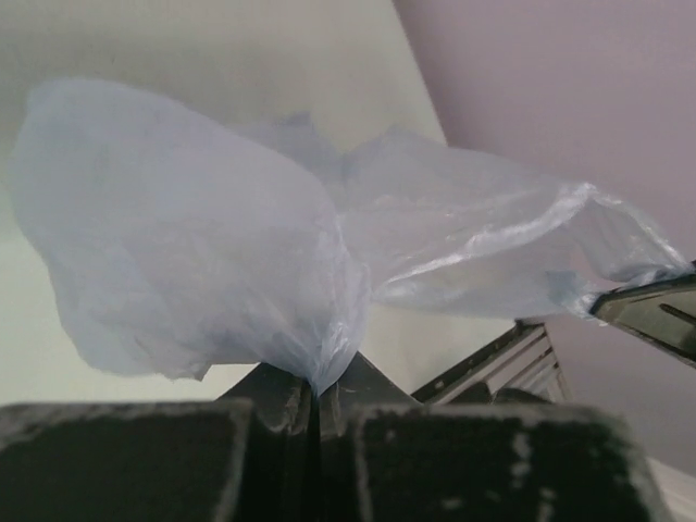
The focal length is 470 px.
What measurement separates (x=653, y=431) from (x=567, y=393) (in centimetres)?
13.3

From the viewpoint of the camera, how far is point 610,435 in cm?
3.3

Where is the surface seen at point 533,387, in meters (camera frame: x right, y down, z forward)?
(0.308, 0.212, 0.794)

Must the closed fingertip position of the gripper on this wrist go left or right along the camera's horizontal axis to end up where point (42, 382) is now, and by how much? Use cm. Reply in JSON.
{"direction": "left", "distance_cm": 24.9}

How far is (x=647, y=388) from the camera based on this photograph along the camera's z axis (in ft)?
2.495

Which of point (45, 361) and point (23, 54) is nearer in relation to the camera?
point (45, 361)

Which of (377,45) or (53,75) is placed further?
(377,45)

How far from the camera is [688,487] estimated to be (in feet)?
1.607

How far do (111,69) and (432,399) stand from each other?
0.567 meters

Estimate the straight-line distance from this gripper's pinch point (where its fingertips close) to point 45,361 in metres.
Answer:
0.350

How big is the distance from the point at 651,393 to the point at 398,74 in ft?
2.151

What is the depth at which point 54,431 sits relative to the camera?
0.101 feet

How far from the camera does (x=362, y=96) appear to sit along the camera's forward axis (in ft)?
2.366

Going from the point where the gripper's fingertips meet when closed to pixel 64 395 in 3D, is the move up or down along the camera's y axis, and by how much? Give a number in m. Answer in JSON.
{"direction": "down", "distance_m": 0.098}

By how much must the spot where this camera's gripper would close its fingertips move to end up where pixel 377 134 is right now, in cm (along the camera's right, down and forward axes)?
(5.4, -21.2, 57.1)

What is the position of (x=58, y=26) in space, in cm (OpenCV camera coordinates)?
(-29.8, -24.1, 46.1)

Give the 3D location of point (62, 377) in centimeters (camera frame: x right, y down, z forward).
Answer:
(-24.8, 10.1, 38.9)

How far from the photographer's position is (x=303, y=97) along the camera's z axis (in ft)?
2.118

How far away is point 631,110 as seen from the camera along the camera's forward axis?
0.675m

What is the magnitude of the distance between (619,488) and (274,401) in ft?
0.180

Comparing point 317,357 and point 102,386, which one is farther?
point 102,386

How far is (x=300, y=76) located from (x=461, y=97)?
33.9 centimetres

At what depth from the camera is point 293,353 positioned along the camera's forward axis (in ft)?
0.333

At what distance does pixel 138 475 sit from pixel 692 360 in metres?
0.345

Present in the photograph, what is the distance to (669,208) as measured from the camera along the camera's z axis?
672mm

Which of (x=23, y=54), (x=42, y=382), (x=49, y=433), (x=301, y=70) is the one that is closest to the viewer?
(x=49, y=433)

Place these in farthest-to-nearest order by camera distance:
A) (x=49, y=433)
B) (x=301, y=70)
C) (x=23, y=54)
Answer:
(x=301, y=70), (x=23, y=54), (x=49, y=433)
